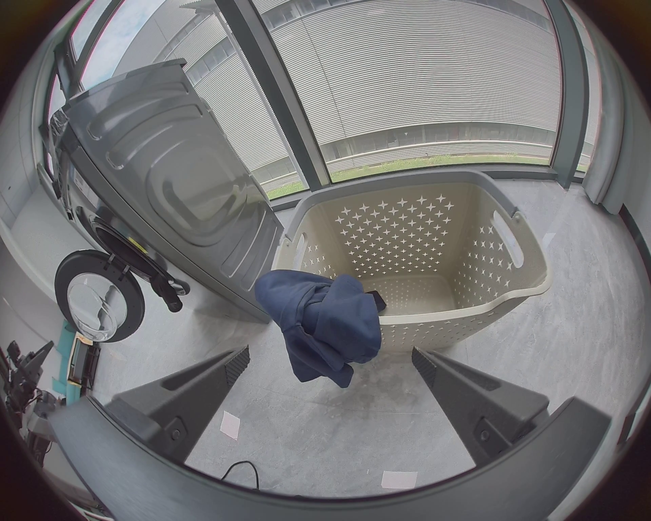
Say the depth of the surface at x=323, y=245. 42.2 centimetres.
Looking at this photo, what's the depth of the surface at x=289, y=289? 22.1 centimetres.
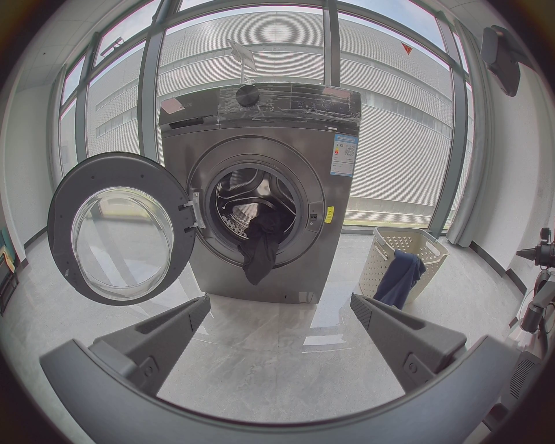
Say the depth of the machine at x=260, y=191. 71.3 centimetres.
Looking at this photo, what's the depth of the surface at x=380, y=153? 104.8 centimetres.
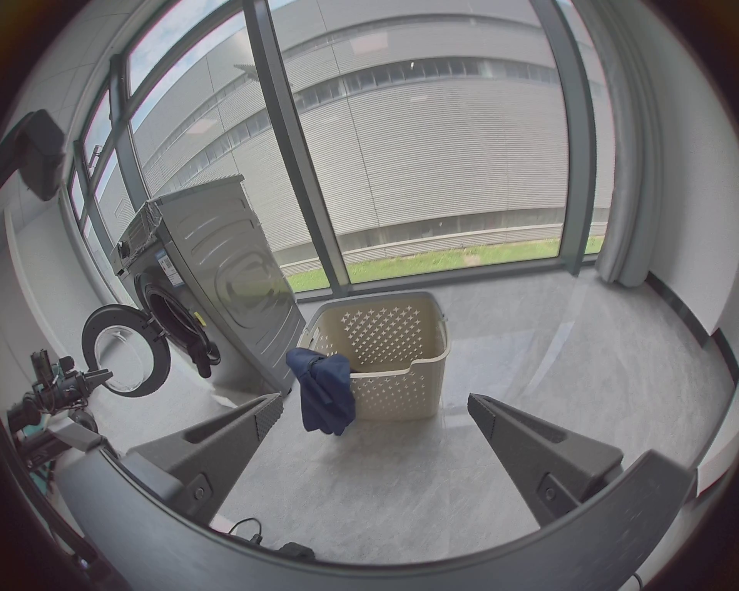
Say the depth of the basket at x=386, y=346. 72.6 centimetres.
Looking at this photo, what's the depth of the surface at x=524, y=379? 57.4 centimetres.
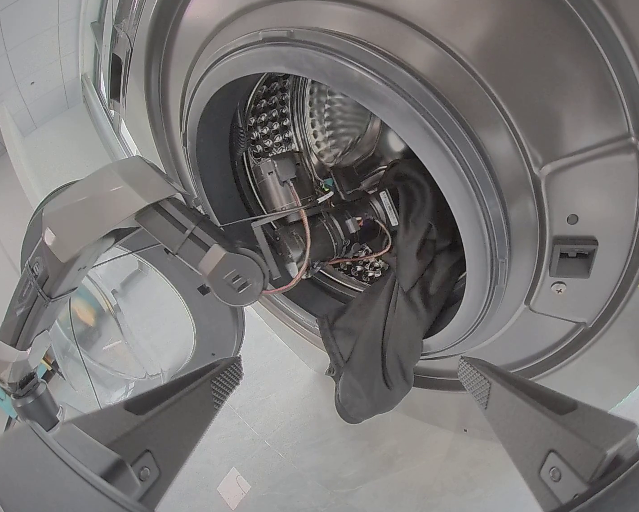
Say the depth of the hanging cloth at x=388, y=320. 23.8 centimetres.
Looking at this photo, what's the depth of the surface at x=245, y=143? 24.7 centimetres.
